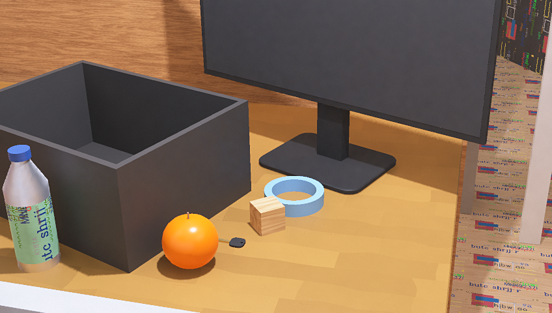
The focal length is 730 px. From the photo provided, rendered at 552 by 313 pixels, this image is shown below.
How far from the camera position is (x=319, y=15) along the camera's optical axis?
1266 millimetres

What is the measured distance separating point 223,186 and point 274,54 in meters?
0.29

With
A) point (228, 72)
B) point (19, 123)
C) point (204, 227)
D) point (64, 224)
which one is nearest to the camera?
point (204, 227)

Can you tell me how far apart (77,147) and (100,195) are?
44.3 centimetres

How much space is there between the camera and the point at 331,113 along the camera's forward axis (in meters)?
1.34

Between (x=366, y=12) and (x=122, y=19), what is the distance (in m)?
0.72

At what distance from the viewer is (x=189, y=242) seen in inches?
40.75

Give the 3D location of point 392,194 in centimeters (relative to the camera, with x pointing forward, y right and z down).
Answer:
(127.0, 20.1, 6.6)

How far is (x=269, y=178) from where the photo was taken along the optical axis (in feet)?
4.37

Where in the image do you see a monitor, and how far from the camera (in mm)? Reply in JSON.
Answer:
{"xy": [359, 72], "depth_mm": 1258}

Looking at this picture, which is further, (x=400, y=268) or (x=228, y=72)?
(x=228, y=72)

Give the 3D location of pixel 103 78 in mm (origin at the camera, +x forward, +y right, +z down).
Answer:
(1392, -327, -147)

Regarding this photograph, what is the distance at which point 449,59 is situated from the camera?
114.6 cm

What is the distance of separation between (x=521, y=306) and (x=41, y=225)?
1.45m

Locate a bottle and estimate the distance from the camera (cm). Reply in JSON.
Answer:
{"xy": [30, 213], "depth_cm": 103.5}

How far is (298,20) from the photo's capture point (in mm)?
1298

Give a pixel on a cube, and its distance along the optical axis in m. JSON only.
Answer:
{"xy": [267, 215], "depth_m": 1.144}

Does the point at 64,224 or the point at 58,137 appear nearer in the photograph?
the point at 64,224

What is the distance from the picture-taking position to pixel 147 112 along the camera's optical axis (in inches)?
53.36

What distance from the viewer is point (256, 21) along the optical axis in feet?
4.46
